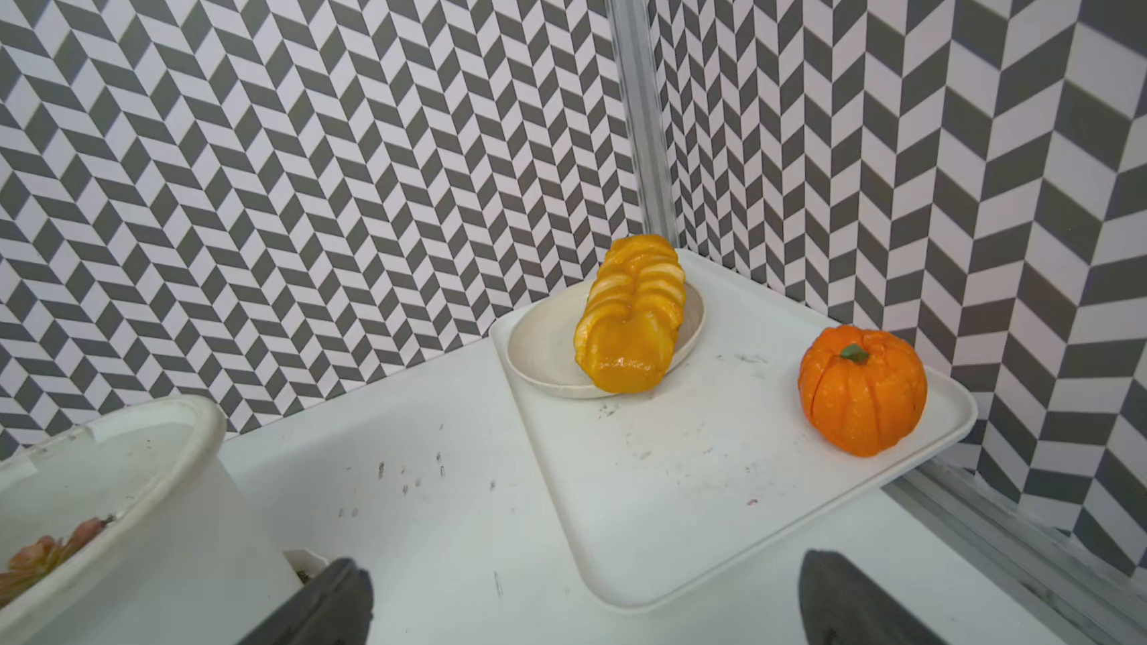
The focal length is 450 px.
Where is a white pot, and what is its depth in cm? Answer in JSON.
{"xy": [143, 609], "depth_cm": 17.3}
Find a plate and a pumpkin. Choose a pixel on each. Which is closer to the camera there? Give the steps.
Plate: at (540, 346), depth ≈ 49.5 cm
Pumpkin: at (862, 377), depth ≈ 27.2 cm
Comparison: 27.2 < 49.5
Closer to the camera: pumpkin
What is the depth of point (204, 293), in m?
0.47
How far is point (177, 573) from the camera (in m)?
0.18
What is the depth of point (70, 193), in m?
0.41
